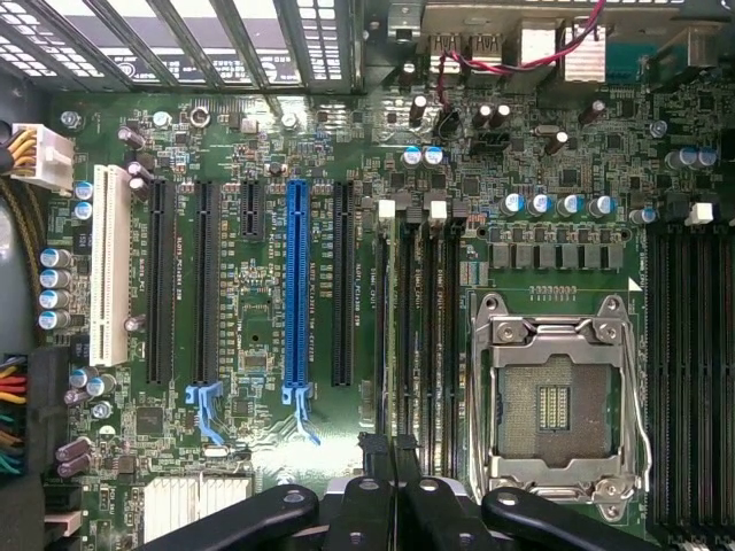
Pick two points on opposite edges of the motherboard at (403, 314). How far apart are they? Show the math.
Physical size ≈ 29.3 cm
Edges: (45, 322), (693, 309)
Size in pixels = √((693 - 45)² + (322 - 309)²) = 648 px
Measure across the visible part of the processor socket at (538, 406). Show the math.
Physical size ≈ 7.9 cm
Edges: (467, 405), (639, 409)
Size in pixels = √((639 - 467)² + (409 - 405)²) = 172 px
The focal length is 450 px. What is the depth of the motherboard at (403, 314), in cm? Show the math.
Distance = focal length × physical size / size in pixels = 450 × 29.3 / 648 = 20.3 cm
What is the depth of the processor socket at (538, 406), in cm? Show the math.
Distance = focal length × physical size / size in pixels = 450 × 7.9 / 172 = 20.7 cm
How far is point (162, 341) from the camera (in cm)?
20.2
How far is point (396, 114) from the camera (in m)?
0.210
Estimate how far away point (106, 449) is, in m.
0.204
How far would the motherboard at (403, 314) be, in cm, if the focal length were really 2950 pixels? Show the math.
Distance = focal length × physical size / size in pixels = 2950 × 29.3 / 648 = 133.4 cm
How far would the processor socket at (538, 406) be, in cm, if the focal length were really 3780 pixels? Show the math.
Distance = focal length × physical size / size in pixels = 3780 × 7.9 / 172 = 173.6 cm
